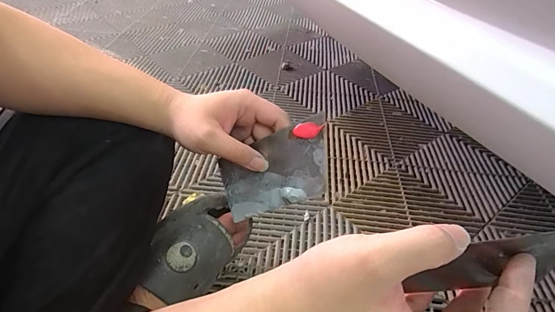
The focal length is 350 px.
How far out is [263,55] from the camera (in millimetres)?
1176

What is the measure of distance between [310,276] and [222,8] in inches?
60.69

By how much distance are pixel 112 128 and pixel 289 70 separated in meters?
0.765

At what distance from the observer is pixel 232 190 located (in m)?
0.380

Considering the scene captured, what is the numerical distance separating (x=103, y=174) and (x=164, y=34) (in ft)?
3.346

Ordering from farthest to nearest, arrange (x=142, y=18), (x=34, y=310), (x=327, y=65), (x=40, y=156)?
(x=142, y=18) → (x=327, y=65) → (x=40, y=156) → (x=34, y=310)

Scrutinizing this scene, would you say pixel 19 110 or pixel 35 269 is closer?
pixel 35 269

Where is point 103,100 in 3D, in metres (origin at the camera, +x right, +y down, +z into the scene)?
(-0.180, -0.057, 0.359)

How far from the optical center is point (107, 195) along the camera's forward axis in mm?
370

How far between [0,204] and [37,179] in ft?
0.121

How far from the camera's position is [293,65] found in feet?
3.683

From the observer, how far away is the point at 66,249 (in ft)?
1.134

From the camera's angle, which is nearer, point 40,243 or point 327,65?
point 40,243

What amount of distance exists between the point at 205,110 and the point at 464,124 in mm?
234

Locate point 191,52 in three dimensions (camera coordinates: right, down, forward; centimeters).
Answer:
(-29.0, -34.8, 117.9)

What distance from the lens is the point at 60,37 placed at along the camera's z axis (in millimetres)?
361

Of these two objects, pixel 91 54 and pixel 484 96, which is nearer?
pixel 484 96

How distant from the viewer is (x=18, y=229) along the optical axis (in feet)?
1.079

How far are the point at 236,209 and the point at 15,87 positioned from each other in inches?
10.01

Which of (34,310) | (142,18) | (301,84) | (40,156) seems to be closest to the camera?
(34,310)

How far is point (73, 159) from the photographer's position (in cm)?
36.4

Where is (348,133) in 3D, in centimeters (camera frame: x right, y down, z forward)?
(16.7, -5.1, 82.1)

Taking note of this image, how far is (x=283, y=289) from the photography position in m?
0.199
